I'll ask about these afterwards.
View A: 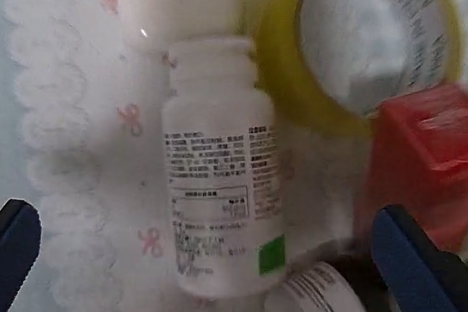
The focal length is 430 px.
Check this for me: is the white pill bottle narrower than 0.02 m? no
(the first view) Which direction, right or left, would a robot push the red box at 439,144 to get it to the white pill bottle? left
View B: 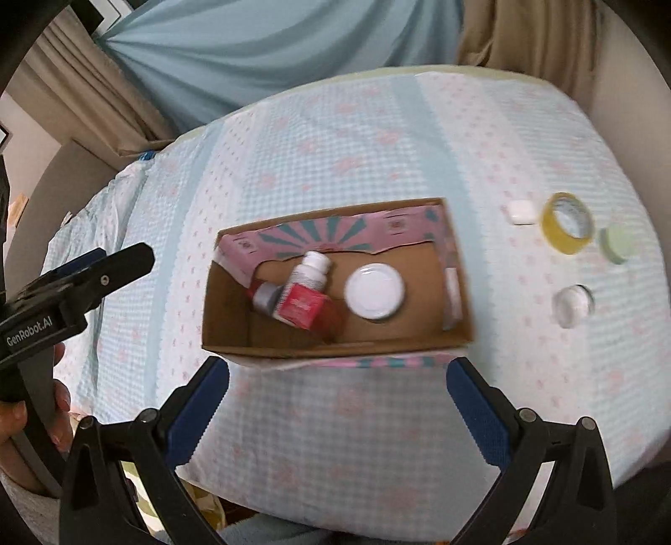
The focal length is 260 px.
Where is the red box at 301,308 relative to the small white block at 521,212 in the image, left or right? left
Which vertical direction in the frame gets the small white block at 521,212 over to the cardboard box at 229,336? down
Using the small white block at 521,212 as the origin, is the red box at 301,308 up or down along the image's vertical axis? down
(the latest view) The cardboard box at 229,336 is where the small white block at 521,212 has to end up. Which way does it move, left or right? left
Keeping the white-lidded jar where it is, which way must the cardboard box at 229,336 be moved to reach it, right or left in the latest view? right
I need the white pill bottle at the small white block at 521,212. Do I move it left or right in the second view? right
